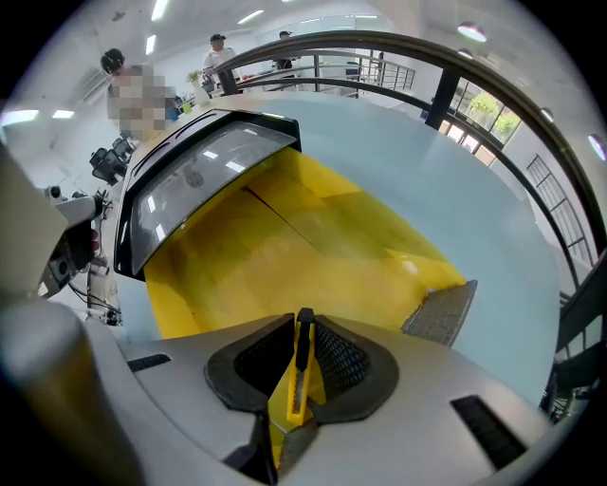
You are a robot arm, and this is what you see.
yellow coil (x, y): Not in frame.
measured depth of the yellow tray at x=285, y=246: 14.1 cm.
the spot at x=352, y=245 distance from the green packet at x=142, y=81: Not in view.
